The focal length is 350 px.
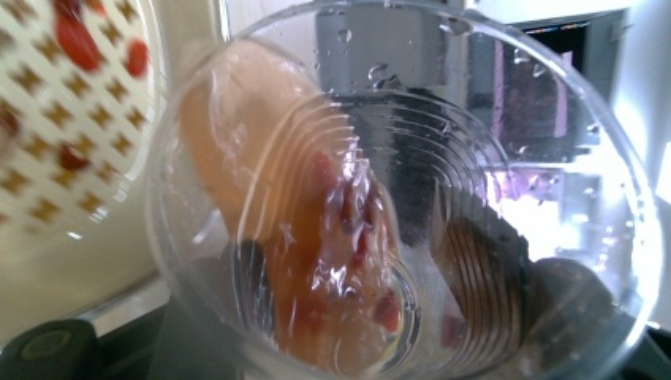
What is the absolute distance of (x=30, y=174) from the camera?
100 mm

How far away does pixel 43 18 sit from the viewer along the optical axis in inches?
3.83

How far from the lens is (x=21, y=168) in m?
0.10

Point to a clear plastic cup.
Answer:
[396, 208]

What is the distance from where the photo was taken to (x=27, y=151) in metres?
0.10

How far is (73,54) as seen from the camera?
0.10 metres

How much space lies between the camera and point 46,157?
102 millimetres

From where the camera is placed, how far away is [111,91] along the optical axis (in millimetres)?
117
